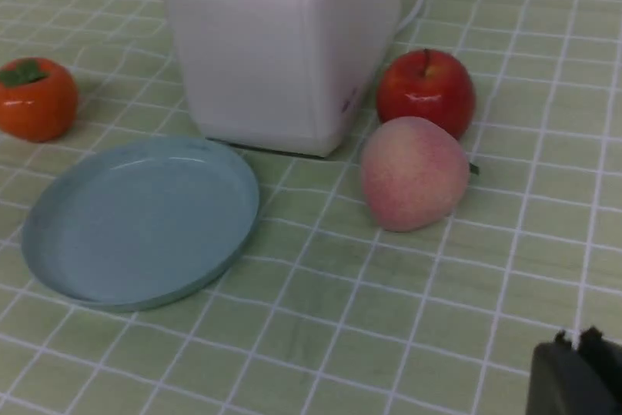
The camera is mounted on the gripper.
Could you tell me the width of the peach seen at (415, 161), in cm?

About 7.7 cm

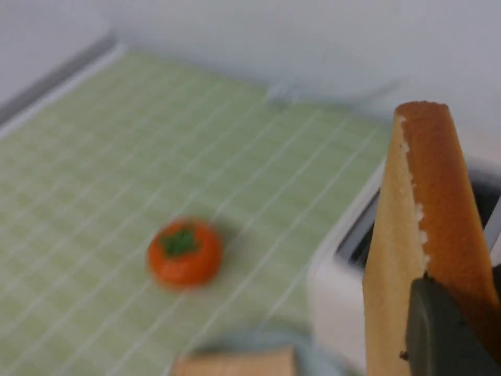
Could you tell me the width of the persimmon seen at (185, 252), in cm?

About 8.3 cm

